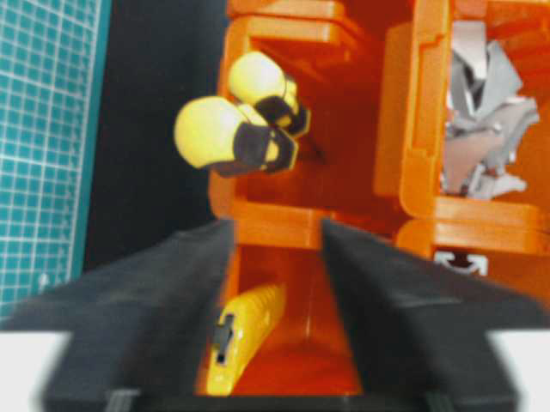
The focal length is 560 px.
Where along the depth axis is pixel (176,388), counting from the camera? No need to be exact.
8 centimetres
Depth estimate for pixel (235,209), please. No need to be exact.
27 centimetres
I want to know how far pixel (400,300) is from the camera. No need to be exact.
10 centimetres
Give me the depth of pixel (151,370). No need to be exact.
8 centimetres
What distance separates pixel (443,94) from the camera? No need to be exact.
23 centimetres
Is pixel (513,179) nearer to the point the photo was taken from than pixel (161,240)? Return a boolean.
true
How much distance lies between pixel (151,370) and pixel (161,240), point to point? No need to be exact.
39 centimetres
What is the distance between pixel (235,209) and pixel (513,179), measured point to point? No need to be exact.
16 centimetres
